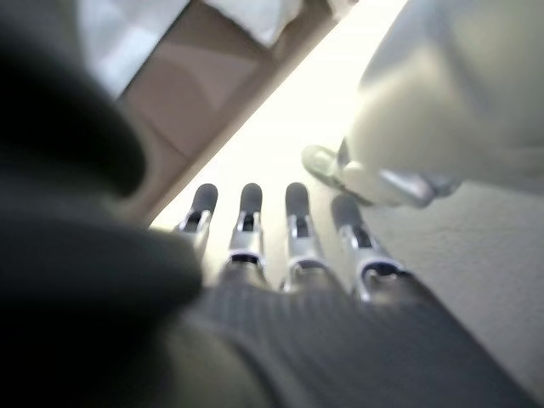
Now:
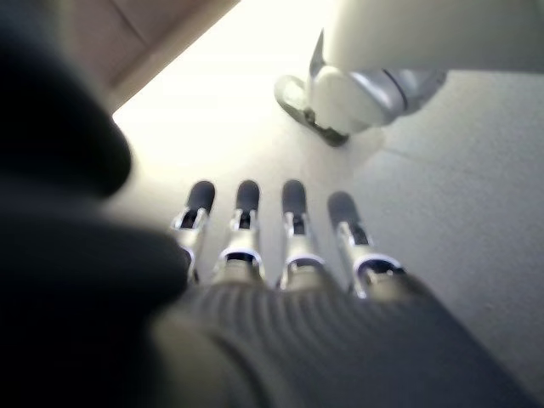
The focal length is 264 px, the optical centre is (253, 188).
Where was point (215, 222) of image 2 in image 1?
hidden
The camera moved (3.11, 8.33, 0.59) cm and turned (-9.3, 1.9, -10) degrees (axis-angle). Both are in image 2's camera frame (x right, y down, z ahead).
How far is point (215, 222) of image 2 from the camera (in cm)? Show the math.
Same point in image 1: hidden, so can't triangulate
Depth ≈ 60.5 cm
